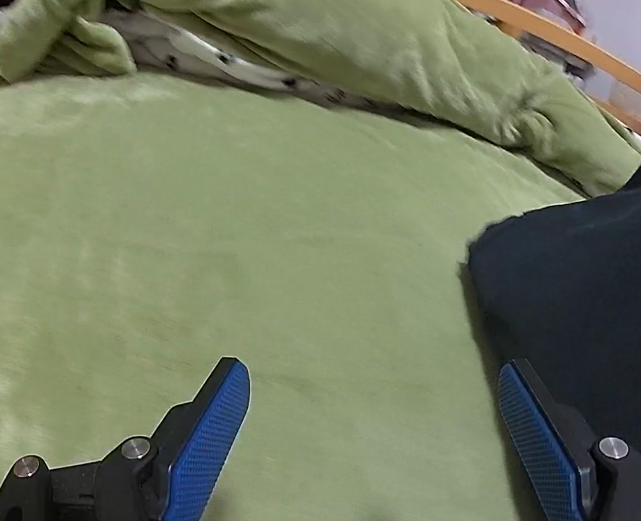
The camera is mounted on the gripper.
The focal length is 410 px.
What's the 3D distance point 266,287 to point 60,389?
Roughly 6.3 inches.
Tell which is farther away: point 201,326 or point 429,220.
Point 429,220.
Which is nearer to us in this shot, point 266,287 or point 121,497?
Point 121,497.
